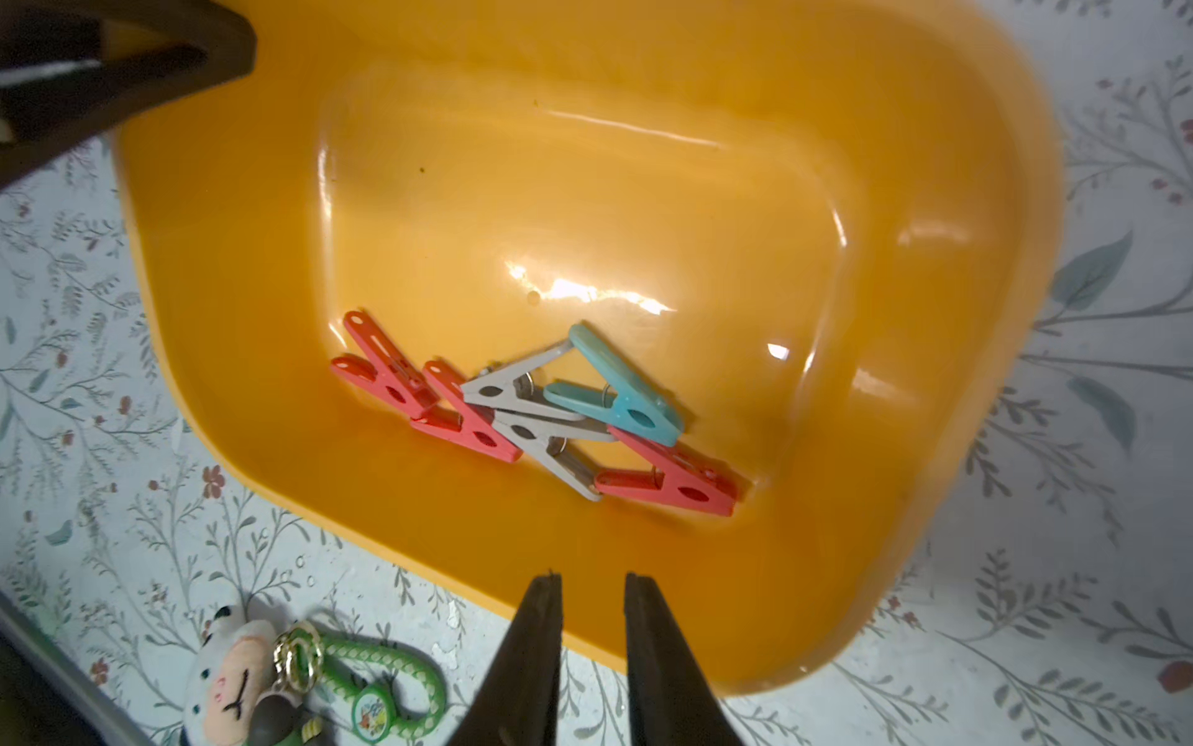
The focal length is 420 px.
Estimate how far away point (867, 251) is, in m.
0.129
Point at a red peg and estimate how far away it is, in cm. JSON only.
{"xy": [466, 426], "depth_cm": 18.8}
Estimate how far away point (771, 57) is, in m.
0.105
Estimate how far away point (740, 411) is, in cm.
16.0
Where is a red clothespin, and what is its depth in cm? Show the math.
Pixel: (690, 485)
Endpoints: (662, 503), (676, 447)
Apparent size = √((676 − 662)² + (503 − 447)²) = 58 px
True size ≈ 2.2 cm
Depth = focal length × true size ÷ apparent size = 420 × 2.2 ÷ 58 = 15.9 cm
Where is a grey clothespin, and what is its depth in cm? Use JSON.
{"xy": [540, 436], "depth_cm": 17.8}
